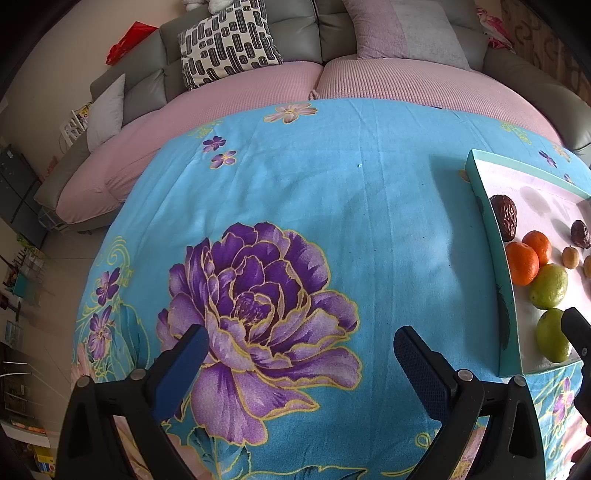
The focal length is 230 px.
the spot at pixel 436,119 or the spot at pixel 177,318 nearer to camera -> The spot at pixel 177,318.
Who's farther from the camera here, the spot at pixel 236,302 or the spot at pixel 231,140? -> The spot at pixel 231,140.
Check whether the distance from the camera to the spot at pixel 149,350 exceeds 10 centimetres. -> Yes.
